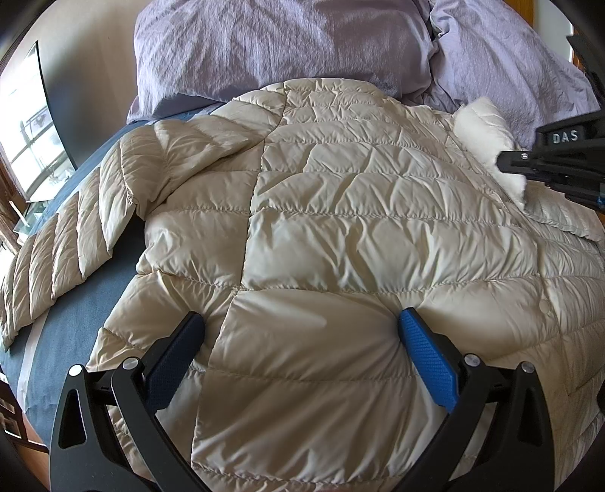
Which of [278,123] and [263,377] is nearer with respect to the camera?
[263,377]

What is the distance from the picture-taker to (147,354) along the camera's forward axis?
0.066 meters

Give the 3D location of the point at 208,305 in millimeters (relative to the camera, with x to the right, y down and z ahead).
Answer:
(-42, 27, 98)

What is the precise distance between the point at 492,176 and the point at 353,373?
0.236 metres

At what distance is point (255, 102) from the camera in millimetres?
239

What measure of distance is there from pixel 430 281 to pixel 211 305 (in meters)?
0.100

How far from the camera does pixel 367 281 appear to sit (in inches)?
3.91

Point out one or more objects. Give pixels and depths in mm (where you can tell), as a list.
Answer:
- window [27, 125]
- cream quilted puffer jacket [340, 227]: 117 mm
- duvet [284, 49]: 251 mm

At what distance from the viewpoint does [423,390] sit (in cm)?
7.0

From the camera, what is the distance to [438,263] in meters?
0.099

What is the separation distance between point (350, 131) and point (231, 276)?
0.162 meters

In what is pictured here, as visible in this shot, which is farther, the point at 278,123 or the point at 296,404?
the point at 278,123

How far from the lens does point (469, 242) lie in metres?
0.106

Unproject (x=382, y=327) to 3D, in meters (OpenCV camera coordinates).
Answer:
(0.034, 0.034, 0.089)

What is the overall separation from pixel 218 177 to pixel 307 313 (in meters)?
0.111

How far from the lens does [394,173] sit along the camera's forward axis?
149mm

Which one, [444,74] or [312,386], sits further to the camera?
[444,74]

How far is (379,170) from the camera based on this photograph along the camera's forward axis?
0.151 meters
